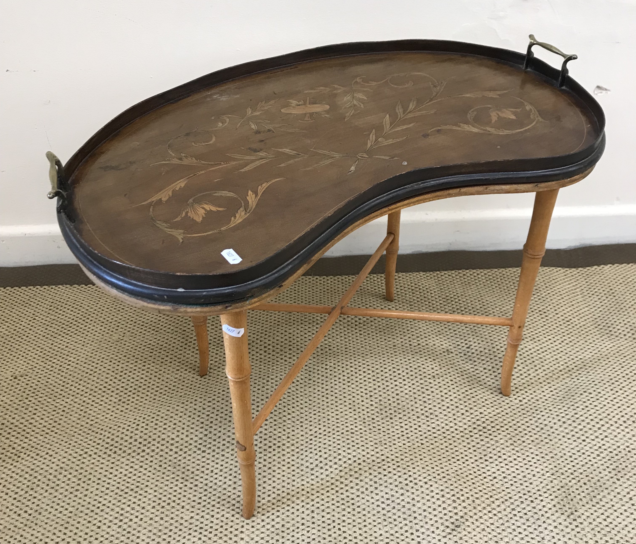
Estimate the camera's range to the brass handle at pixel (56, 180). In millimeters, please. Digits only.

1104

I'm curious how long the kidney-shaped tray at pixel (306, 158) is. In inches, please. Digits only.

27.7

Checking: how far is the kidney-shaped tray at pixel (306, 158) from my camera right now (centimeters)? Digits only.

121.0

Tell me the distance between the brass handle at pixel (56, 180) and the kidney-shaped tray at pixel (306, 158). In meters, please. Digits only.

0.318

